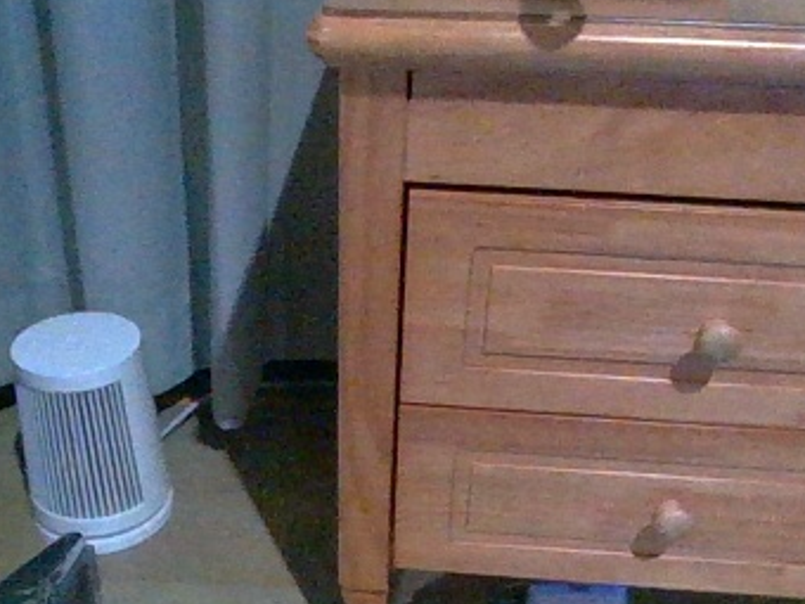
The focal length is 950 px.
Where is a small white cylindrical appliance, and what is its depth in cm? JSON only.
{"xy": [95, 470], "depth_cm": 83.4}
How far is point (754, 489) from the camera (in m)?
0.637
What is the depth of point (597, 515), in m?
0.665
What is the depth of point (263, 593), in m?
0.832
